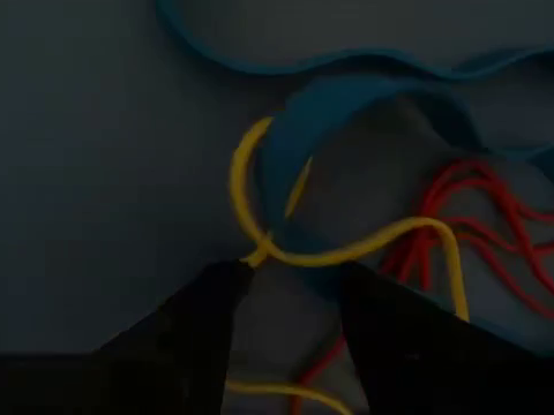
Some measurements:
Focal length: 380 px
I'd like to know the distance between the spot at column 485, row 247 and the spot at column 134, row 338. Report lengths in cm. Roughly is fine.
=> The distance from the spot at column 485, row 247 to the spot at column 134, row 338 is 11 centimeters.
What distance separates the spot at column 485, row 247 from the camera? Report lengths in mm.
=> From the viewpoint of this photo, the spot at column 485, row 247 is 124 millimeters away.
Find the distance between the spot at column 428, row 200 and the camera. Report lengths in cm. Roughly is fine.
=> Relative to the camera, the spot at column 428, row 200 sits at a depth of 11 centimeters.
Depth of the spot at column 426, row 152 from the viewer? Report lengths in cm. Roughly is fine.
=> Looking through the camera, the spot at column 426, row 152 is about 11 centimeters away.
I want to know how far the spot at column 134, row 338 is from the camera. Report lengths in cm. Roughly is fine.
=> Looking through the camera, the spot at column 134, row 338 is about 6 centimeters away.
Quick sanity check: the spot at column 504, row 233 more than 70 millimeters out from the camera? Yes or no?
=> yes
